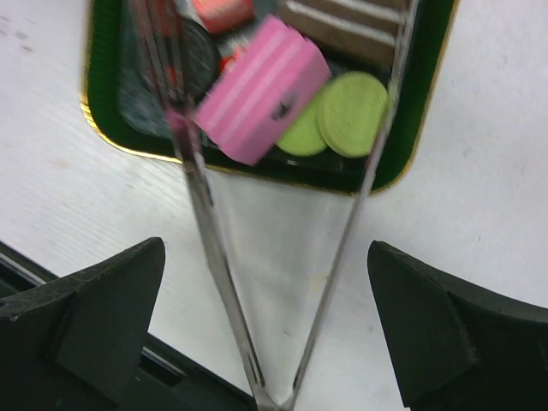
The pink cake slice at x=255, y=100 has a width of 4 centimetres.
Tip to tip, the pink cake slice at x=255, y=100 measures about 6 centimetres.
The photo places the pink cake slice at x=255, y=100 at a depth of 16 centimetres.
